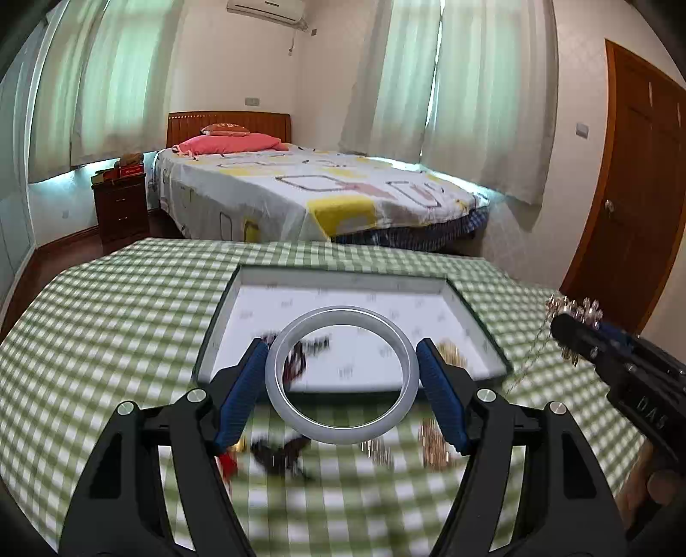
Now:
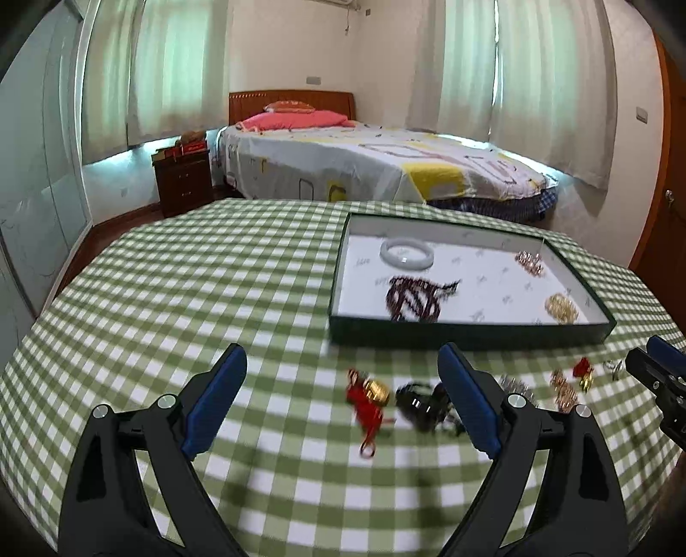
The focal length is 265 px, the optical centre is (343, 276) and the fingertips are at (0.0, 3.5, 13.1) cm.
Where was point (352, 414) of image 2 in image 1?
[216, 461]
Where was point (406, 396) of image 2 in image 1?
[259, 449]
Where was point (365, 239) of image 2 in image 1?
[254, 289]
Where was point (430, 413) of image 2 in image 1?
[275, 462]
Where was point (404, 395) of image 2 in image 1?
[257, 448]
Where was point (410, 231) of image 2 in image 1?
[298, 279]
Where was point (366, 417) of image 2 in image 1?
[224, 464]
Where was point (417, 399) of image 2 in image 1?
[268, 451]
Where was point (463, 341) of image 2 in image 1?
[322, 398]
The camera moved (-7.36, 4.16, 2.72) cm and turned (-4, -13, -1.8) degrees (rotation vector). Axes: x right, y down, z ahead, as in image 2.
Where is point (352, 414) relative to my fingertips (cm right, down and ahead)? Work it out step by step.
In image 1: (216, 461)
Lens distortion: too large to triangulate
Depth by eye ≈ 16.0 cm
Right of the camera ≈ 0.6 cm
Down from the camera ≈ 9.2 cm
Offset = (right, down, depth) - fingertips = (0.6, 9.2, 16.0) - (0.0, 3.5, 13.1) = (0.6, 5.7, 2.9) cm
Between the fingers? no
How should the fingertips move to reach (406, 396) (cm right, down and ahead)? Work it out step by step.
In image 1: (259, 449)
Lens distortion: too large to triangulate
Depth by eye ≈ 16.3 cm
Right of the camera ≈ 4.3 cm
Down from the camera ≈ 8.1 cm
Offset = (right, down, depth) - fingertips = (4.3, 8.1, 16.3) - (0.0, 3.5, 13.1) = (4.3, 4.6, 3.2) cm
Between the fingers? no
